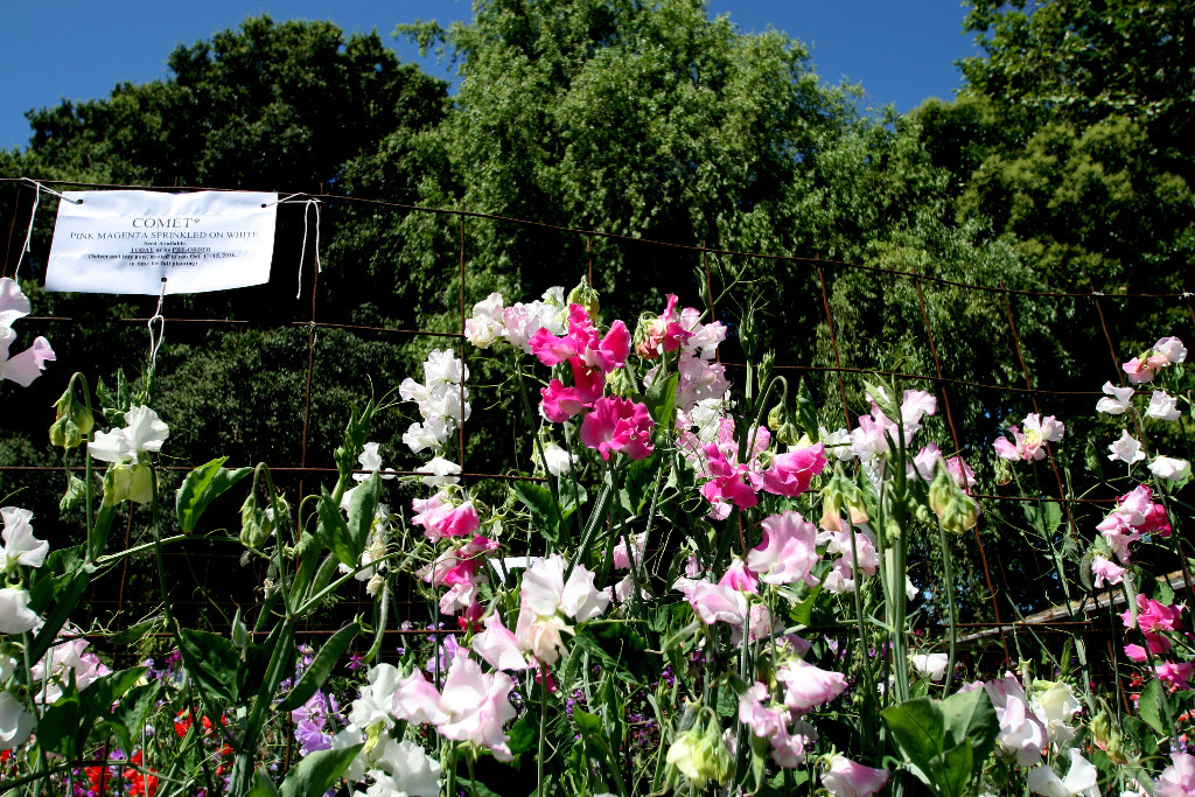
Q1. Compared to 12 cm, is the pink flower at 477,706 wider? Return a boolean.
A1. false

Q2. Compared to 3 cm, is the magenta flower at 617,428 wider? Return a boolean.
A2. true

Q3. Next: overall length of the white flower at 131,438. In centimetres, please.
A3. 4.1 cm

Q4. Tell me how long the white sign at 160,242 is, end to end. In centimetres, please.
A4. 23.8 cm

